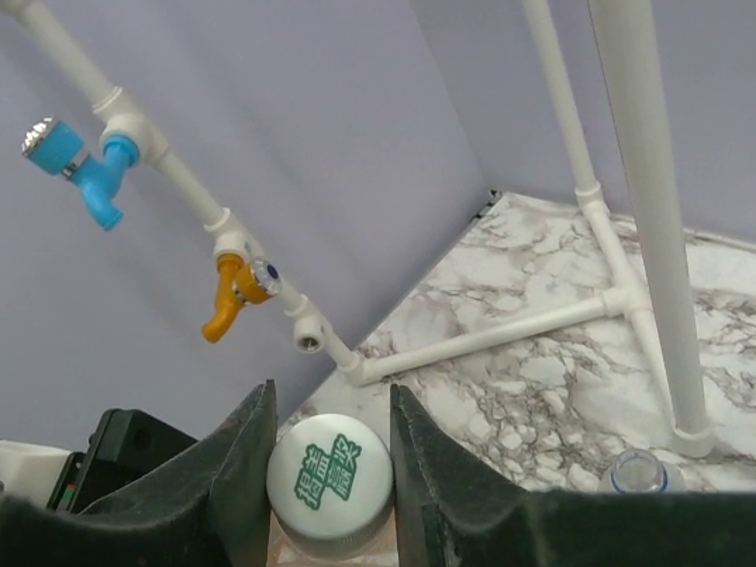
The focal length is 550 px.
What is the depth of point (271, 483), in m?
0.12
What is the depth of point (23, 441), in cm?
63.3
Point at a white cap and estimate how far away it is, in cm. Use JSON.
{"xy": [330, 483], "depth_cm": 12.1}
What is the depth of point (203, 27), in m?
0.60
